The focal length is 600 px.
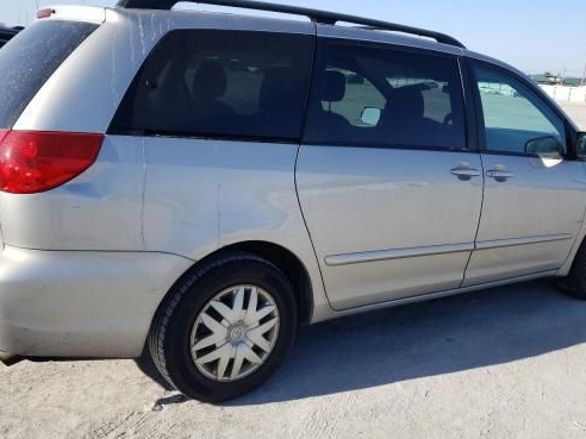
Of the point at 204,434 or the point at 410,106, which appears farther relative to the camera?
the point at 410,106

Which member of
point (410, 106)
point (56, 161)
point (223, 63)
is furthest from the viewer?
point (410, 106)

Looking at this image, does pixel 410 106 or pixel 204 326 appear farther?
pixel 410 106

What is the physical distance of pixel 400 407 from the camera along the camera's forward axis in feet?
9.63

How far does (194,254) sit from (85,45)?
98 cm

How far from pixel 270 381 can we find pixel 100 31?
1.87m

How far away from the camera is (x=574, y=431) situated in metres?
2.83

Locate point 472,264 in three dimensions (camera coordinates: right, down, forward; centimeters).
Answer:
(110, 28, 365)

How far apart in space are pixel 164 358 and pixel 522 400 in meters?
1.81

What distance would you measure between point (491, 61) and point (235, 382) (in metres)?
2.49

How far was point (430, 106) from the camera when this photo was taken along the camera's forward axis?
341cm

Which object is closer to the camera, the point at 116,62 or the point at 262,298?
the point at 116,62

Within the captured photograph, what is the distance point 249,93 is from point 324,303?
114cm

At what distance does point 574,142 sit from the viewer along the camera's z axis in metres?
4.07

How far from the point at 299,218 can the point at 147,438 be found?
3.83ft

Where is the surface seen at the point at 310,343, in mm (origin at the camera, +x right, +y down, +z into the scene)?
(103, 736, 3571)

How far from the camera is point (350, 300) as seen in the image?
3218mm

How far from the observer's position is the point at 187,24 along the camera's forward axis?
2608mm

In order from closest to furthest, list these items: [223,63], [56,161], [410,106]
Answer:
[56,161], [223,63], [410,106]

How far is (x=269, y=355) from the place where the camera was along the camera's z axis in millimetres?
2946

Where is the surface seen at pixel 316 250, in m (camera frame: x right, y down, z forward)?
(0.11, 0.15, 2.92)

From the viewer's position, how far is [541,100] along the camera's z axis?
13.1 feet

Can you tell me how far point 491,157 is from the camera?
357 cm
